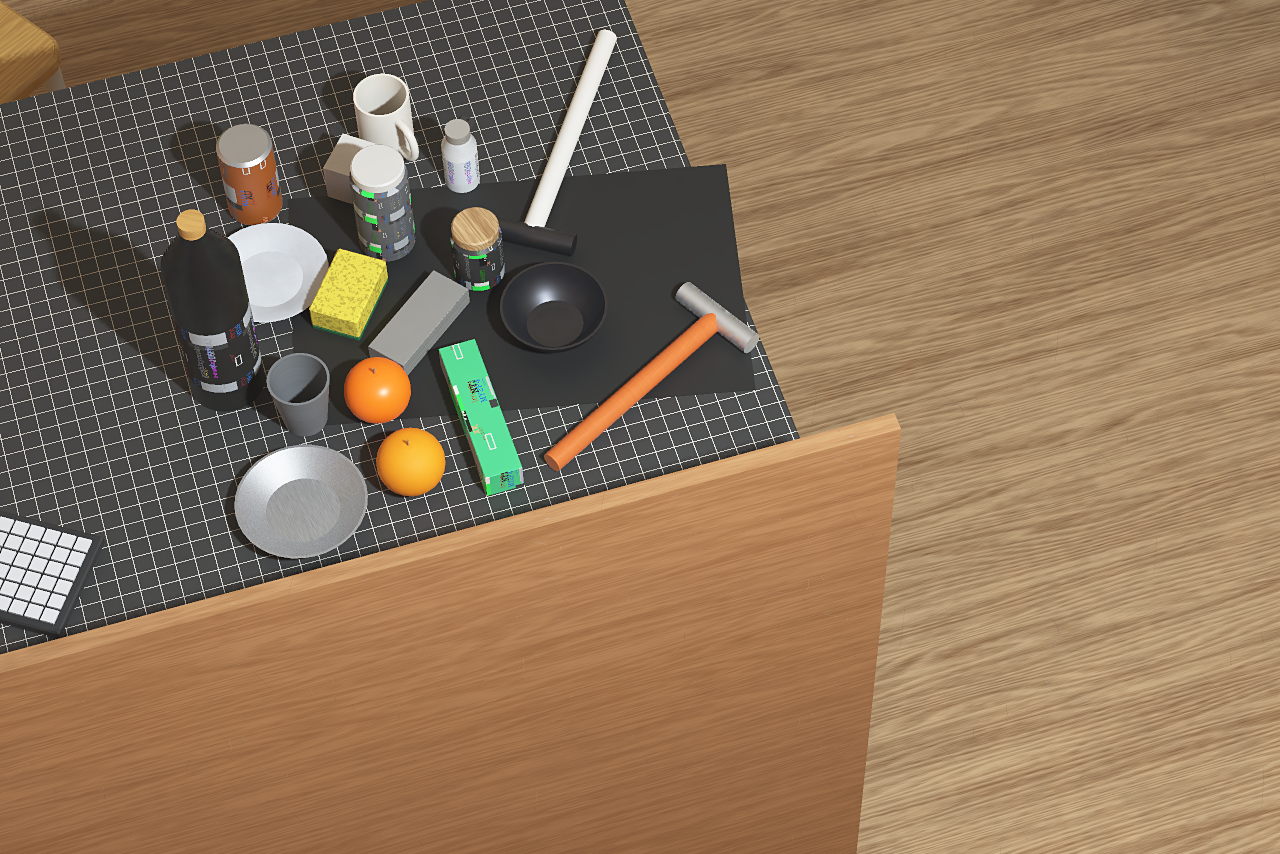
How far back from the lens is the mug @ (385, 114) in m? 3.75
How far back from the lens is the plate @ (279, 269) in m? 3.64
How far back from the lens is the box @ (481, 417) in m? 3.48
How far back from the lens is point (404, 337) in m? 3.55
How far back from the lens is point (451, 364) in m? 3.52
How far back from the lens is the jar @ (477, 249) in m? 3.55
